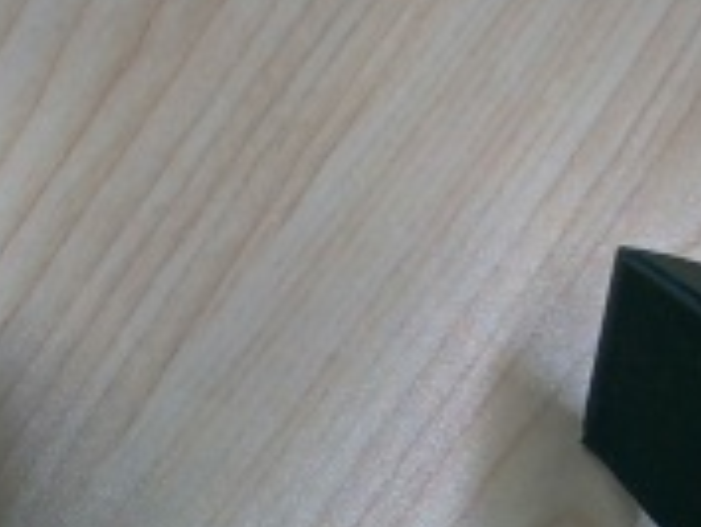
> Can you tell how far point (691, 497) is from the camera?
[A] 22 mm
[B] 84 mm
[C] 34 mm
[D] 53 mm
[B]
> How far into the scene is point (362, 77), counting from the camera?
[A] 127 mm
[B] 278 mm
[A]
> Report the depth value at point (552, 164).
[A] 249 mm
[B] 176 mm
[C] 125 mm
[C]
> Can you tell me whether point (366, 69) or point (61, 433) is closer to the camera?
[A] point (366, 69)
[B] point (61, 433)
[B]
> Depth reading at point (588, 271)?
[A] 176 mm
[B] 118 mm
[B]
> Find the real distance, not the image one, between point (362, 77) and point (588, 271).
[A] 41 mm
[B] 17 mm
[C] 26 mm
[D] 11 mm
[A]
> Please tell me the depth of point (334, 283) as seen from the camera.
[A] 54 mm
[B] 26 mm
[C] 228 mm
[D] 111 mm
[D]
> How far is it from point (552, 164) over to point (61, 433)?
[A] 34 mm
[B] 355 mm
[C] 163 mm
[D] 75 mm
[D]
